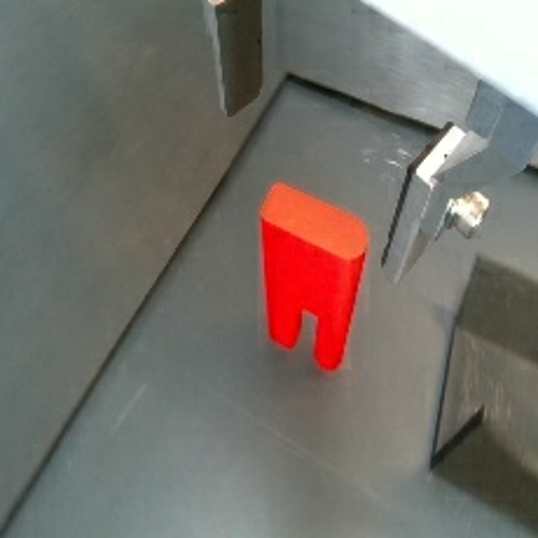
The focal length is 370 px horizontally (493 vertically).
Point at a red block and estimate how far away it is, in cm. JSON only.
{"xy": [314, 251], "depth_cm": 17.5}
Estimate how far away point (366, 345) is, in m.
0.26
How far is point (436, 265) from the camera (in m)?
0.29
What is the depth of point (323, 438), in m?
0.23
